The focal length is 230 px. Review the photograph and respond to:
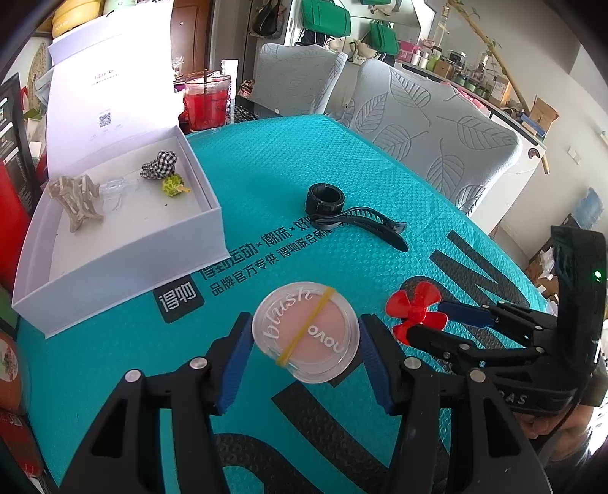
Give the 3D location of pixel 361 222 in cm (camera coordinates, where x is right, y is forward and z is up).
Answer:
(6.3, 24.3, 3.7)

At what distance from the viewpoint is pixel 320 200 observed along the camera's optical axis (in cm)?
23.3

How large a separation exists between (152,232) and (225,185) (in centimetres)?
14.8

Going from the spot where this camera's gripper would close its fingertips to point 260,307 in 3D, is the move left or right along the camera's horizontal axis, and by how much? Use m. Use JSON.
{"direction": "left", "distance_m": 0.021}

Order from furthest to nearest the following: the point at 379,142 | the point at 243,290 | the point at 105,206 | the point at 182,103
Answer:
the point at 379,142 > the point at 182,103 > the point at 105,206 > the point at 243,290

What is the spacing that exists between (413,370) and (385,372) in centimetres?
1.0

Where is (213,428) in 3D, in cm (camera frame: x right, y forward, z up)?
(-5.9, 11.5, -11.3)

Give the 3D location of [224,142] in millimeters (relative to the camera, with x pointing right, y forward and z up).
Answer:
(-127, 330, 185)

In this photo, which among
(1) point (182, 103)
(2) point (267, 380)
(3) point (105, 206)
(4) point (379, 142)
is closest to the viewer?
(2) point (267, 380)

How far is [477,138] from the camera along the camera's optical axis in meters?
0.354

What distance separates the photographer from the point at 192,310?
166 millimetres

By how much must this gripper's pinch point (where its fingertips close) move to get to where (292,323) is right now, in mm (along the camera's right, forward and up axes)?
(-5, -19, 2)

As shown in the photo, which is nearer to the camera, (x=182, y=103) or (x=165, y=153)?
(x=165, y=153)

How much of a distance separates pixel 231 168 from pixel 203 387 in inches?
11.20

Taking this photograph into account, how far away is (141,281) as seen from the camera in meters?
0.156

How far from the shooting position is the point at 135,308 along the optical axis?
6.11 inches

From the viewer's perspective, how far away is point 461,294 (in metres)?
0.217

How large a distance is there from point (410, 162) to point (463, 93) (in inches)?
41.01

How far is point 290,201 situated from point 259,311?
0.176m

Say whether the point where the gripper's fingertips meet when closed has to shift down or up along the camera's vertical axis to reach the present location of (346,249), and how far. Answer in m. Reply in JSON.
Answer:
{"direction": "up", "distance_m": 0.043}

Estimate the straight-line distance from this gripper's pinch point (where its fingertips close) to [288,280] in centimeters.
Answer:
7.0

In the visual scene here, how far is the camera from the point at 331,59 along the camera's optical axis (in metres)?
0.542

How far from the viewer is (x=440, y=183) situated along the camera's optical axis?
1.427ft

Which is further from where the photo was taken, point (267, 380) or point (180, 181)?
point (180, 181)

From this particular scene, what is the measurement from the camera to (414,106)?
0.428 metres

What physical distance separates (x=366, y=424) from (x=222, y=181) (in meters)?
0.296

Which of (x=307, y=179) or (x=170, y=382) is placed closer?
(x=170, y=382)
